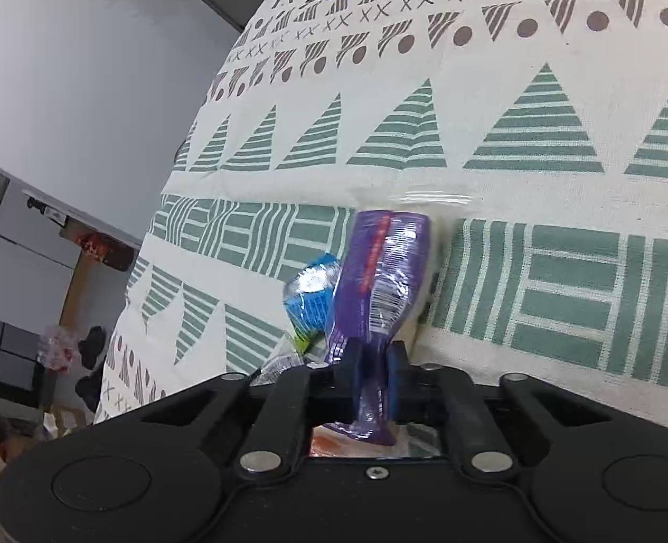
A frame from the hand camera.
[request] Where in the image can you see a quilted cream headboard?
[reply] Not found
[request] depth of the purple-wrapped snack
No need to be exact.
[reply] 14 centimetres
